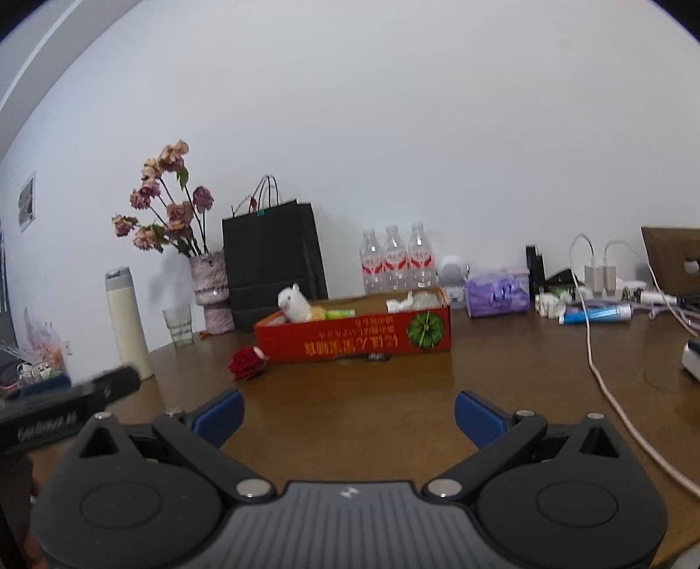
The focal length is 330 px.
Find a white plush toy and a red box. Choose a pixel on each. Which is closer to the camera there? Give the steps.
White plush toy: at (292, 303), depth ≈ 63.2 cm
Red box: at (372, 331), depth ≈ 49.6 cm
Comparison: 49.6 < 63.2
Answer: red box
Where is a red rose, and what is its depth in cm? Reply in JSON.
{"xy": [246, 364], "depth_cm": 48.1}
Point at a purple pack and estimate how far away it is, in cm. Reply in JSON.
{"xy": [502, 291], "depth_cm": 63.0}
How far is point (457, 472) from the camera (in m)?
0.061
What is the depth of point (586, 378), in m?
0.299
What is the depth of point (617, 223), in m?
0.668
